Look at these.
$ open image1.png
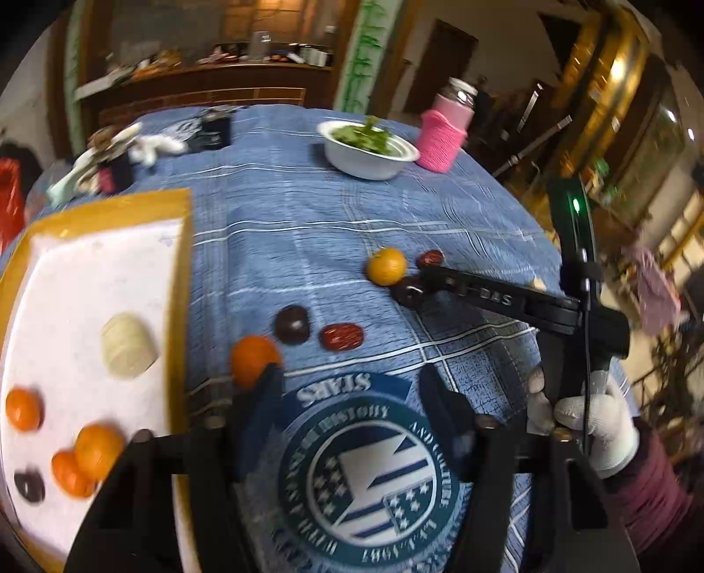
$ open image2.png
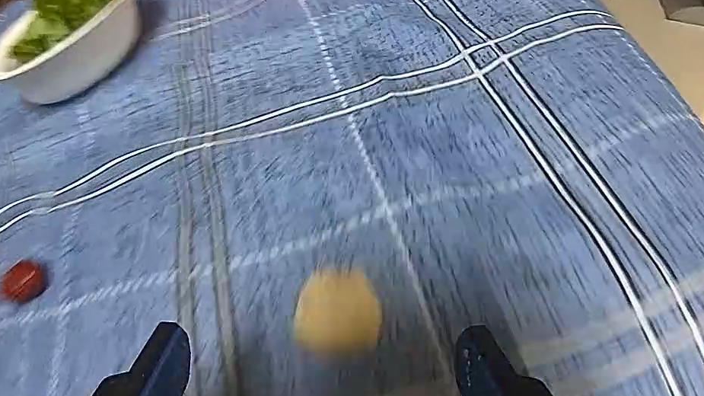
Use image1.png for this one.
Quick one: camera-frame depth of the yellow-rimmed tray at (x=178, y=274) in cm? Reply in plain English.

It's about 15.6 cm away.

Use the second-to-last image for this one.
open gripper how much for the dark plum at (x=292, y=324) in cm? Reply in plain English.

I'd say 2.5 cm.

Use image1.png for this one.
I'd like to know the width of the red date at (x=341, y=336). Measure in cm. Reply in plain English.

I'd put it at 1.9 cm.

